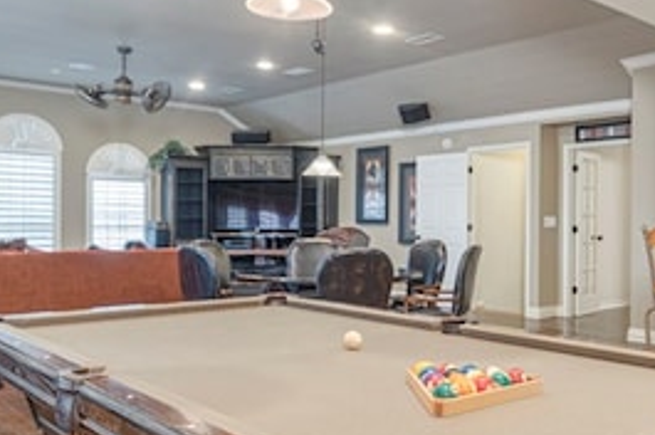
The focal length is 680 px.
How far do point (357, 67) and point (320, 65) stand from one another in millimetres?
438

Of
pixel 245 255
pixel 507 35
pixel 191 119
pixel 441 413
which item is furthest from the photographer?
pixel 191 119

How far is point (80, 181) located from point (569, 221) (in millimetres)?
6966

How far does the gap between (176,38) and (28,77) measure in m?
3.37

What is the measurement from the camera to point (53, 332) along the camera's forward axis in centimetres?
255

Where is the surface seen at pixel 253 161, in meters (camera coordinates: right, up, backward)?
(-1.03, 0.84, -10.77)

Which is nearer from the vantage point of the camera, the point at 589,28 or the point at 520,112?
the point at 589,28

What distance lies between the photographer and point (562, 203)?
7.86 metres

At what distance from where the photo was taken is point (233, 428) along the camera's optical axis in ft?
4.13

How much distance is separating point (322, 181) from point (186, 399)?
935cm

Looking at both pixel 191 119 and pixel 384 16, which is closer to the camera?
pixel 384 16

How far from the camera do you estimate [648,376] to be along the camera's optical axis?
1.60m

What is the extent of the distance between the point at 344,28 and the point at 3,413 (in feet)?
13.9

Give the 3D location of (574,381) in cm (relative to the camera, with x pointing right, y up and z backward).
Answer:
(62, -41, -159)

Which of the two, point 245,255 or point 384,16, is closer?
point 384,16

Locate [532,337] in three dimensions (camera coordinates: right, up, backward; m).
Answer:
(0.65, -0.38, -2.03)

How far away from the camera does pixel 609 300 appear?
27.5 ft

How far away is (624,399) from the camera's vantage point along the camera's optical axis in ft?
4.61

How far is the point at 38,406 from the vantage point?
7.49 feet

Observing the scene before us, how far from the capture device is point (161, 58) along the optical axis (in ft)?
27.3

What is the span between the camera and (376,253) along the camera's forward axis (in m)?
4.92

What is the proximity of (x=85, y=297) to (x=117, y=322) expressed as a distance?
3.44 meters

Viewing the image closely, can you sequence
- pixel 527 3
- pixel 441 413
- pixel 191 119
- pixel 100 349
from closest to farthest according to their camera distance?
1. pixel 441 413
2. pixel 100 349
3. pixel 527 3
4. pixel 191 119
